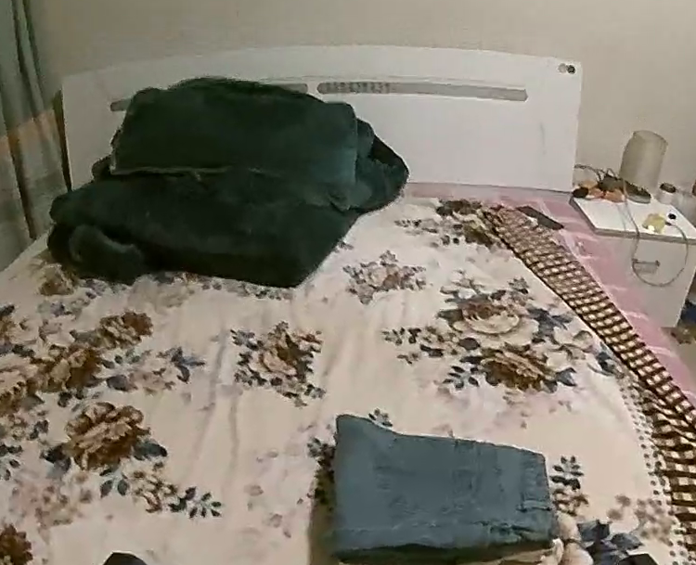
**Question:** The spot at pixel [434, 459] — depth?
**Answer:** approximately 770 mm

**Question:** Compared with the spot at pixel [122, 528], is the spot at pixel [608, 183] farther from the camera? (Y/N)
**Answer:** Y

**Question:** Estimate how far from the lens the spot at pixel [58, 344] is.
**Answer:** approximately 1118 mm

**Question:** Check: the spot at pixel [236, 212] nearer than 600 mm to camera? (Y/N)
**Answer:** N

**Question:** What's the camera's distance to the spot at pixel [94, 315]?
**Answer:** approximately 1211 mm

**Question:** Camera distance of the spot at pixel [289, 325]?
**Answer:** approximately 1180 mm

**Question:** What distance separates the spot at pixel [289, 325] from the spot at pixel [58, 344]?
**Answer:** approximately 511 mm

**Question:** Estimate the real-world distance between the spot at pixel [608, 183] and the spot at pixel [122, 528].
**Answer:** approximately 1918 mm

